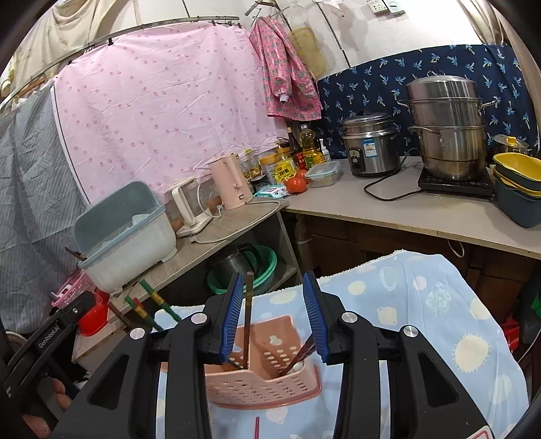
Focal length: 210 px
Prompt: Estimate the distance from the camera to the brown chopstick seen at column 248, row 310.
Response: ~0.219 m

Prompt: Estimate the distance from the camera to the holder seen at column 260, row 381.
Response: ~0.188 m

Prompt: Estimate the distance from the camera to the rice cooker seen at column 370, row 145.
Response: ~0.723 m

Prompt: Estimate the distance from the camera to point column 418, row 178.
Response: ~0.662 m

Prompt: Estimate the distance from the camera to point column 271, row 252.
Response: ~0.963 m

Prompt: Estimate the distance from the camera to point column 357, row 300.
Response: ~0.348 m

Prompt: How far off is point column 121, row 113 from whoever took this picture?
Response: ~0.657 m

